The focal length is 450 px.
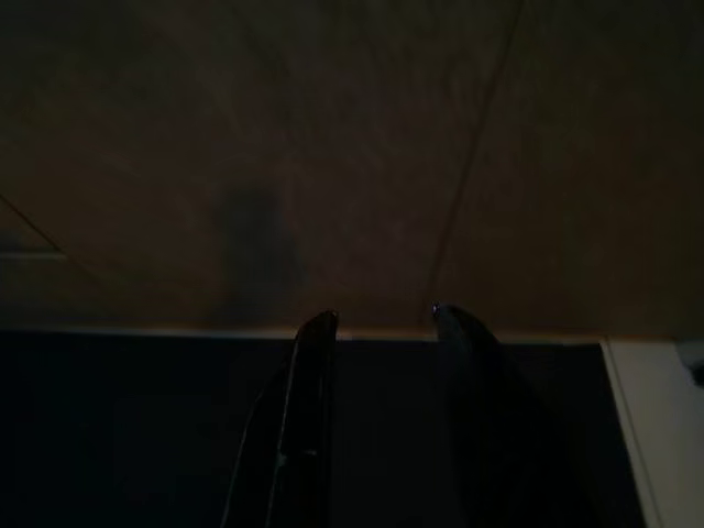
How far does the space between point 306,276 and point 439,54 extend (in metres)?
0.317

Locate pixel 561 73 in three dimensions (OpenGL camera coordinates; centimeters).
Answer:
(15.0, 13.1, -31.6)

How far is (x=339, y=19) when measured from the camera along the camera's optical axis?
28.6cm

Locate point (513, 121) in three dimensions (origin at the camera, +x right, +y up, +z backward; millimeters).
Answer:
(128, 107, -351)

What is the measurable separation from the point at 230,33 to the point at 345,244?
25.1 centimetres

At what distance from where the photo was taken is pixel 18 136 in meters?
0.365

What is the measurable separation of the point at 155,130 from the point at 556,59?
0.309 m

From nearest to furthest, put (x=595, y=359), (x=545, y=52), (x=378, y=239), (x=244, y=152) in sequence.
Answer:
(x=545, y=52) < (x=244, y=152) < (x=378, y=239) < (x=595, y=359)

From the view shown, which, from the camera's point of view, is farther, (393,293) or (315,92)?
(393,293)

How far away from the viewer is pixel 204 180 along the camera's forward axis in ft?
1.335

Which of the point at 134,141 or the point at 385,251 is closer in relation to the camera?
the point at 134,141

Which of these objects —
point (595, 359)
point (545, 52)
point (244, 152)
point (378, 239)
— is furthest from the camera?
point (595, 359)

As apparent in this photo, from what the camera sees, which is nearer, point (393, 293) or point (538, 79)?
point (538, 79)

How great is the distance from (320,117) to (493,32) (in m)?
0.137

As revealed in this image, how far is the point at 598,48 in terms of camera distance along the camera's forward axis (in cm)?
30.0

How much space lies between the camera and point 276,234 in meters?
0.476

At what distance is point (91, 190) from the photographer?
16.45 inches

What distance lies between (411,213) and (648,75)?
218 millimetres

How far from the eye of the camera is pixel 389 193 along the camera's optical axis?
419 mm

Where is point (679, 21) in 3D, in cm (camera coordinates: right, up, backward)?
(21.2, 15.2, -28.6)

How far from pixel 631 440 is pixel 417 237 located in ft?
1.887

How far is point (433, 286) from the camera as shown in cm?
56.0

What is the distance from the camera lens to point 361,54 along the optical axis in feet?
1.001
